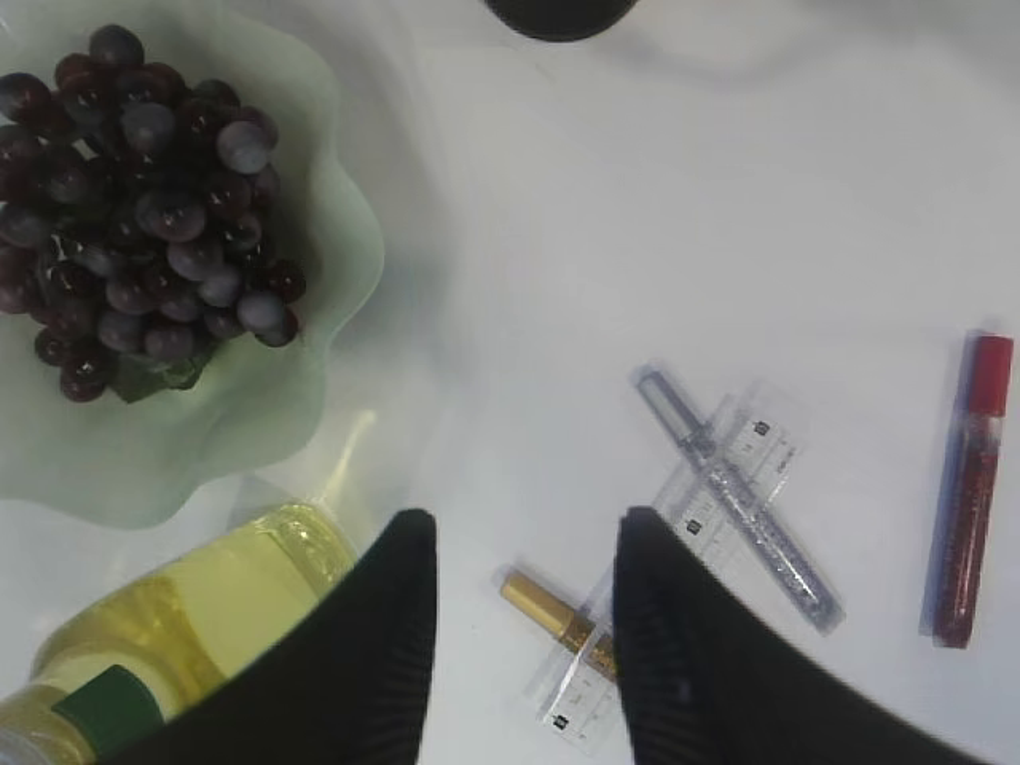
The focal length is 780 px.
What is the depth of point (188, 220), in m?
0.28
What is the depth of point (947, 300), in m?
0.33
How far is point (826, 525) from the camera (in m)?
0.34
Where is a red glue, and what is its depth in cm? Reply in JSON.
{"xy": [966, 488], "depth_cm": 32.3}
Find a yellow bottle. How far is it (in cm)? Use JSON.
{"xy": [192, 614], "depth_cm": 23.6}
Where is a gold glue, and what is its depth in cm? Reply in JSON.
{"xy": [558, 614], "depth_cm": 33.8}
